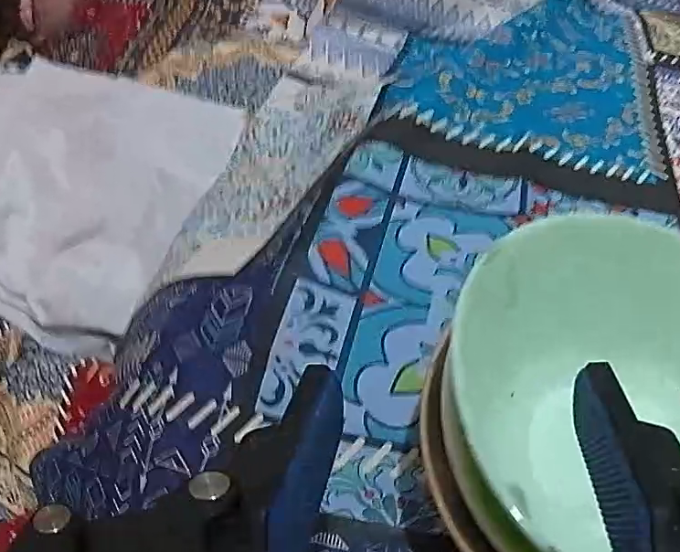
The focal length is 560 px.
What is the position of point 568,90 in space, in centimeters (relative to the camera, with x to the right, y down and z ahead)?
(15.9, -13.3, 35.9)

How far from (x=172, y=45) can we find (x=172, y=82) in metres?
0.147

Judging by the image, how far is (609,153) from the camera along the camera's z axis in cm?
31.3

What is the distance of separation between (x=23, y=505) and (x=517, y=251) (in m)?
0.362

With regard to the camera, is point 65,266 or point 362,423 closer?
point 362,423

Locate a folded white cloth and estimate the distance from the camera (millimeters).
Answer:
[40,195], 480 millimeters

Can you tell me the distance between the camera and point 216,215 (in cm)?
35.7

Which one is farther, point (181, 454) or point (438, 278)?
point (438, 278)

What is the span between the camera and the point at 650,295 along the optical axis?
0.574ft

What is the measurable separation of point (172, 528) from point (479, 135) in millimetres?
295

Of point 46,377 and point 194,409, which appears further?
point 46,377

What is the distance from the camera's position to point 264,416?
212mm

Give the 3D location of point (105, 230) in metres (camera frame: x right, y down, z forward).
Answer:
(-0.210, -0.036, 0.467)

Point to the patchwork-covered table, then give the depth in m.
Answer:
[552, 85], 0.363 m

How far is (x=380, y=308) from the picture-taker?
242 mm

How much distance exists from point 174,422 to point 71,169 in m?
0.373

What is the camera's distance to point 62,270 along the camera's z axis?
451 mm

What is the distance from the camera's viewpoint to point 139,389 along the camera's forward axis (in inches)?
8.91

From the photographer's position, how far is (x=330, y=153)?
37.6 centimetres
